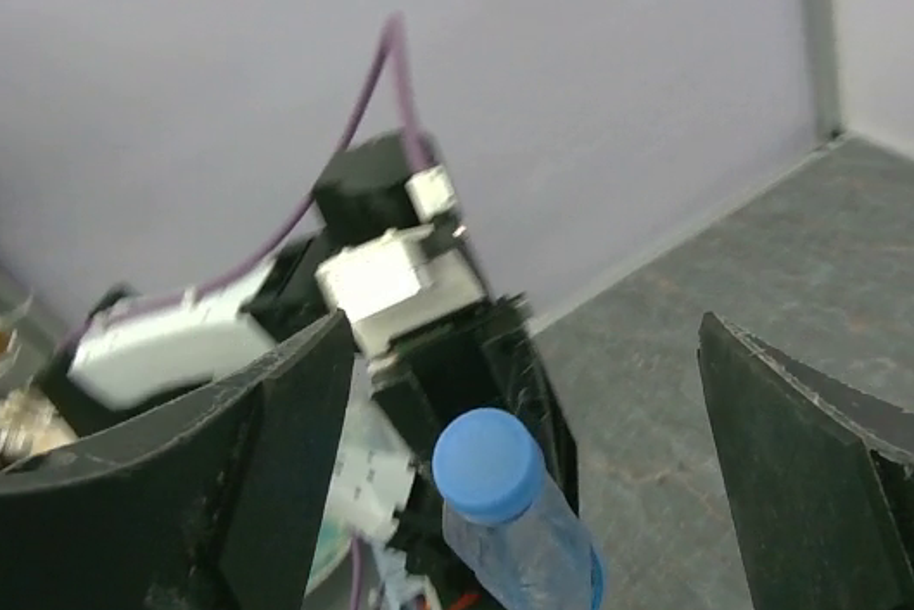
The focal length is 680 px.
the blue-labelled bottle at (512, 527) to the blue cap at (489, 463) dist = 0.03 m.
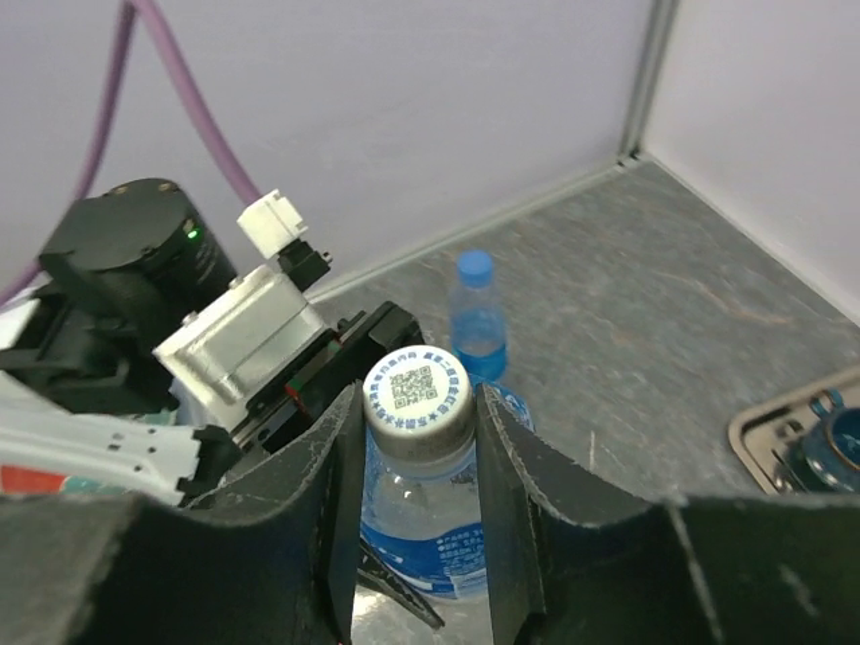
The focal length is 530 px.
the blue cap at (476, 262) to the white cap at (419, 403) dist = 0.36 m.
